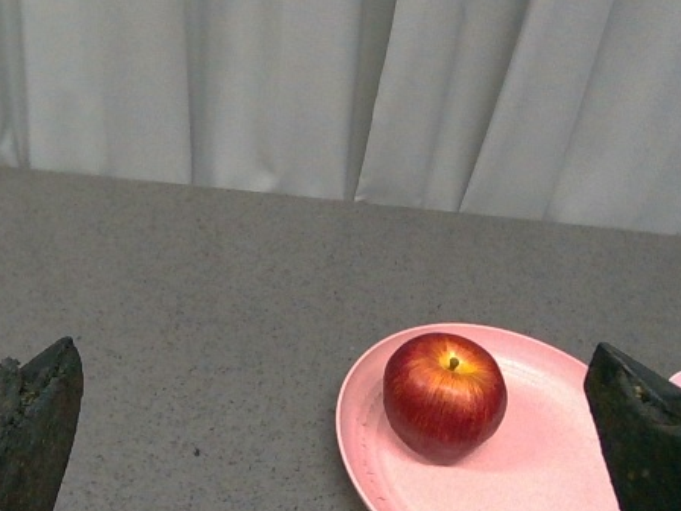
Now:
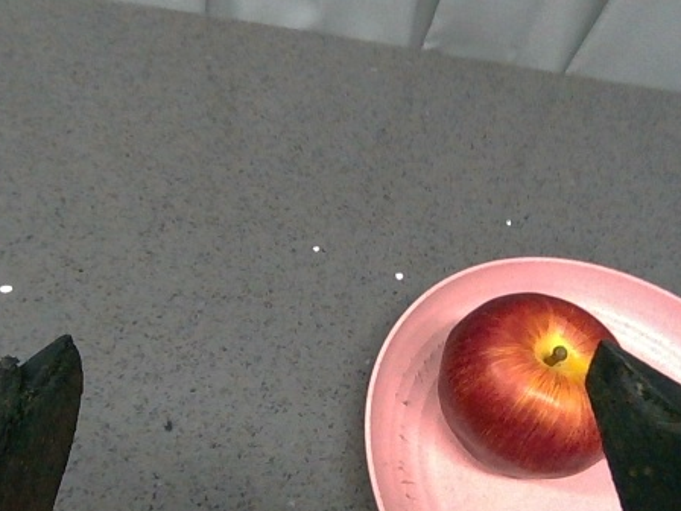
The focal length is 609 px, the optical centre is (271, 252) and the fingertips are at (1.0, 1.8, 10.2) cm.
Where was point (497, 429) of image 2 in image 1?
[421, 414]
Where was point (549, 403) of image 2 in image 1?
[448, 390]
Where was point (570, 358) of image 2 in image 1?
[461, 364]
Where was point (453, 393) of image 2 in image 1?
[391, 397]
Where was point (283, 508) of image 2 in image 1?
[285, 499]
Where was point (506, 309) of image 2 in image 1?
[418, 340]
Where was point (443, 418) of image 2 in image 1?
[390, 429]
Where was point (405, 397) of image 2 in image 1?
[363, 421]
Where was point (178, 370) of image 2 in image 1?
[199, 417]
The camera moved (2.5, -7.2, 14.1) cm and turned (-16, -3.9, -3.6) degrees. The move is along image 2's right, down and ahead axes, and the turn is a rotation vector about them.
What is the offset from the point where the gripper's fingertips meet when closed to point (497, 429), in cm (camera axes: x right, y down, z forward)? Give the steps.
Same point in image 1: (421, 414)
Lens distortion: small
With the camera's turn undone = (421, 414) rotated by (16, 3.9, 3.6) degrees = (455, 252)
Parallax in y = 252 - 429 = -177 px
Pixels from centre = 252 - 252 = 0 px
Depth = (focal length · move down - pixels from centre · move ahead) / parallax = (609 · (-7.2) - 0 · 14.1) / (-177) = (-4384.8 - 0) / (-177) = -4384.8 / (-177) = 24.8 cm
Right of the camera = (x - centre x) · depth / focal length = (497 - 271) · 24.8 / 609 = 9.2 cm
Down from the camera = (y - centre y) · depth / focal length = (429 - 252) · 24.8 / 609 = 7.2 cm
Offset = (right, down, depth) - fingertips = (9.2, 7.2, 24.8) - (1.0, 1.8, 10.2) = (8.2, 5.4, 14.6) cm
Between the fingers? no
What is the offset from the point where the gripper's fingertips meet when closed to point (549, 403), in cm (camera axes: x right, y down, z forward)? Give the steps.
Same point in image 1: (448, 390)
Lens distortion: small
With the camera's turn undone = (448, 390) rotated by (16, 3.9, 3.6) degrees = (485, 231)
Parallax in y = 231 - 403 = -172 px
Pixels from centre = 231 - 252 = -21 px
Depth = (focal length · move down - pixels from centre · move ahead) / parallax = (609 · (-7.2) - (-21) · 14.1) / (-172) = (-4384.8 - (-296.1)) / (-172) = -4088.7 / (-172) = 23.8 cm
Right of the camera = (x - centre x) · depth / focal length = (549 - 271) · 23.8 / 609 = 10.9 cm
Down from the camera = (y - centre y) · depth / focal length = (403 - 252) · 23.8 / 609 = 5.9 cm
Offset = (right, down, depth) - fingertips = (10.9, 5.9, 23.8) - (1.0, 1.8, 10.2) = (9.9, 4.1, 13.6) cm
Between the fingers? no
